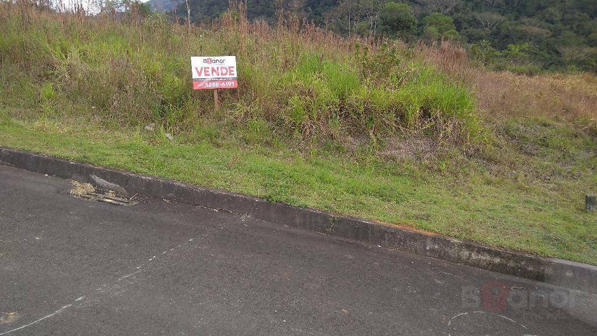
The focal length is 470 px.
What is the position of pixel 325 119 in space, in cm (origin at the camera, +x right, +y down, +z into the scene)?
(45, -83, 800)

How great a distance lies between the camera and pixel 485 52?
47.3ft

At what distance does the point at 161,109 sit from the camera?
884cm

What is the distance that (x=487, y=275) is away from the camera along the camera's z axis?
14.6 feet

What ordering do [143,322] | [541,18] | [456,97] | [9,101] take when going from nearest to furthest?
[143,322]
[456,97]
[9,101]
[541,18]

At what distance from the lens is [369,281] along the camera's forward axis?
4.10 meters

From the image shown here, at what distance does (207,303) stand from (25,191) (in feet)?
11.8

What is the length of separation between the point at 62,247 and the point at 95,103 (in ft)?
18.3

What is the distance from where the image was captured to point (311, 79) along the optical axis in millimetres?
8672

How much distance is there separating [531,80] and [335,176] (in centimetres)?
849

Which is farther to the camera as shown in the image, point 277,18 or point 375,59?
point 277,18

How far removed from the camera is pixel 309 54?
9.63 metres

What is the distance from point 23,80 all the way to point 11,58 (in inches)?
41.3

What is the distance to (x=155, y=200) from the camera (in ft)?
19.2

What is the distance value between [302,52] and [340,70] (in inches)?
45.3

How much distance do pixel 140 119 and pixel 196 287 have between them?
574 centimetres

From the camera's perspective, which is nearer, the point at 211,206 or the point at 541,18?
the point at 211,206

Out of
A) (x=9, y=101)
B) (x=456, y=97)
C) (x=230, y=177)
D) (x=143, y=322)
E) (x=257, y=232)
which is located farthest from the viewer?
(x=9, y=101)

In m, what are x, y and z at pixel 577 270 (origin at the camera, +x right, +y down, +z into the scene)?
(2.58, 0.95, 4.33)

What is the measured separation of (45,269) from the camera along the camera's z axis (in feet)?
12.9

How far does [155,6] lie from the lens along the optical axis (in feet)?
63.0

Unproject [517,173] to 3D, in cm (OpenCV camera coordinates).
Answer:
(332, 8, 709)

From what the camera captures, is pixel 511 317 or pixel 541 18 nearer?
pixel 511 317
